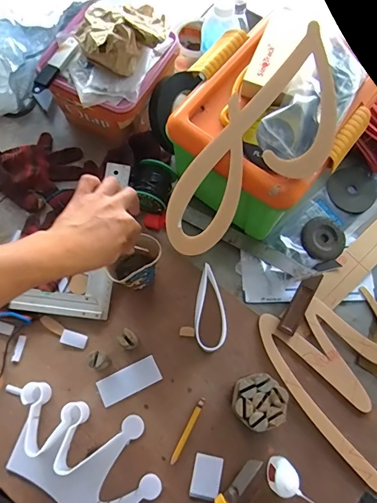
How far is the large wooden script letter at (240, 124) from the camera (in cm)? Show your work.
Opposite edges: (167, 236), (333, 79)
Physical size across the view ≈ 29.8 cm
Apparent size = √((333 - 167)² + (236 - 79)²) = 228 px
Focal length ≈ 380 px
Depth = focal length · physical size / apparent size = 380 · 29.8 / 228 = 49.7 cm
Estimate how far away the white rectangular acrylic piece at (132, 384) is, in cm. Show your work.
Opposite edges: (99, 396), (158, 367)
Physical size across the view ≈ 9.8 cm
Apparent size = √((158 - 99)² + (396 - 367)²) = 66 px
Depth = focal length · physical size / apparent size = 380 · 9.8 / 66 = 56.4 cm
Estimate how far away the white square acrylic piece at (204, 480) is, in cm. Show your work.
Opposite edges: (210, 455), (202, 500)
Physical size across the view ≈ 6.4 cm
Apparent size = √((210 - 202)² + (500 - 455)²) = 46 px
Depth = focal length · physical size / apparent size = 380 · 6.4 / 46 = 52.9 cm
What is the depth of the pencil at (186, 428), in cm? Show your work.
Opposite edges: (203, 398), (171, 465)
Physical size across the view ≈ 10.6 cm
Apparent size = √((203 - 171)² + (465 - 398)²) = 74 px
Depth = focal length · physical size / apparent size = 380 · 10.6 / 74 = 54.4 cm
